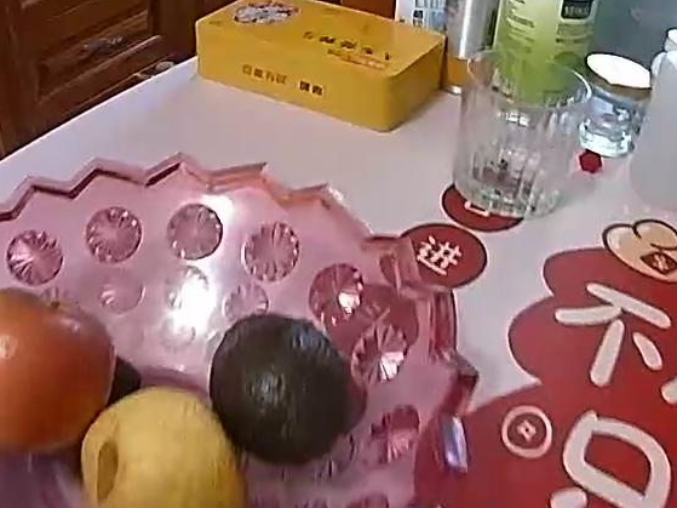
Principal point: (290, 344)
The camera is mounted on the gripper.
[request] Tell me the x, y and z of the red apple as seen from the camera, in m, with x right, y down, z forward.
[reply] (-0.100, 0.000, 0.264)
